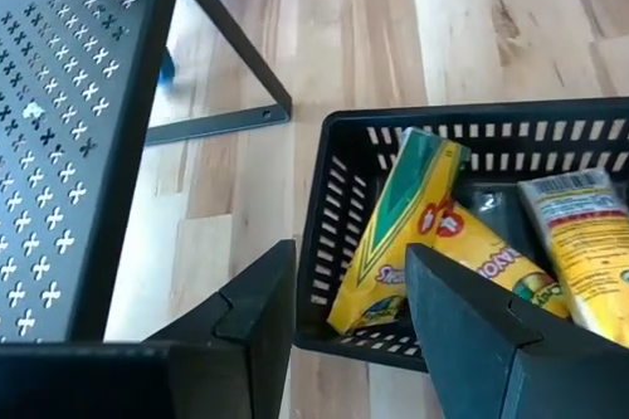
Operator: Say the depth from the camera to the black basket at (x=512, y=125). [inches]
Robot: Roughly 6.9 in from the viewpoint.
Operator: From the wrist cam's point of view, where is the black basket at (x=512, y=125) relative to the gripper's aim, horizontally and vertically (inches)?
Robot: Shift 3.0 in to the right and 0.9 in up.
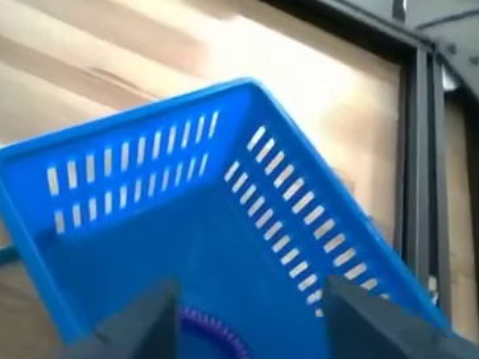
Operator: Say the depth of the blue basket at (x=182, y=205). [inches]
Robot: Roughly 8.1 in from the viewpoint.
